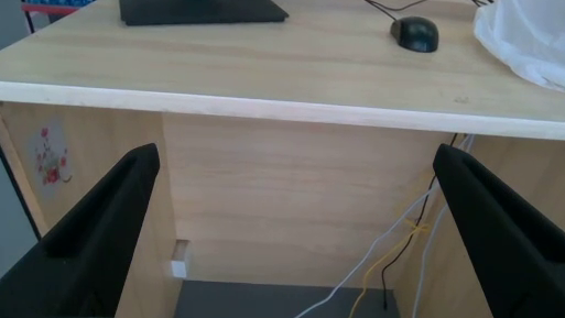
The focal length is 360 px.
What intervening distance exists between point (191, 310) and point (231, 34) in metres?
0.938

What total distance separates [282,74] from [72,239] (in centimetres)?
30.9

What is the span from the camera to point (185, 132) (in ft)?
2.750

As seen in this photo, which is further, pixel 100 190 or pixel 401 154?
pixel 401 154

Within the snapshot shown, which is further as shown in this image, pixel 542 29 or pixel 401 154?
pixel 401 154

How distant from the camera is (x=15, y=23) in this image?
1.551 m

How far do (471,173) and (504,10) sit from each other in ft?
1.453

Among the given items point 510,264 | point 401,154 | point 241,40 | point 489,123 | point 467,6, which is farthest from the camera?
point 401,154

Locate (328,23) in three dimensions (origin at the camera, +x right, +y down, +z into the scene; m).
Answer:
(0.066, -0.196, 0.533)

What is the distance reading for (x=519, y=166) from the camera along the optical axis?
71.5 cm

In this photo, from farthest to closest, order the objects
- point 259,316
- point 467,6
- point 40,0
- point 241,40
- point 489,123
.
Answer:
point 40,0, point 259,316, point 467,6, point 241,40, point 489,123

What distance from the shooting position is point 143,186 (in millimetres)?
115

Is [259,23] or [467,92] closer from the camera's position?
[467,92]

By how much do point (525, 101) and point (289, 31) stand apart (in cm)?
28.7

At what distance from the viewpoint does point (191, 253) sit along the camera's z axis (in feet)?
3.640

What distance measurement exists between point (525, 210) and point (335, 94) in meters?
0.258

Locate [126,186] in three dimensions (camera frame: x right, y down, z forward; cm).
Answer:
(-4.5, 0.8, 10.2)

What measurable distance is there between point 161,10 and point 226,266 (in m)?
0.876

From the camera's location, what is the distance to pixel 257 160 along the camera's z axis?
89.6 cm

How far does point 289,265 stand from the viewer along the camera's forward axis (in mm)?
1155

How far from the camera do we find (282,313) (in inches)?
44.46

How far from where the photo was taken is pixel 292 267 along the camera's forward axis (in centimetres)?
116.3

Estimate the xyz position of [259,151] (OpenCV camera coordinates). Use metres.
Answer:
(-0.059, -0.016, 0.880)
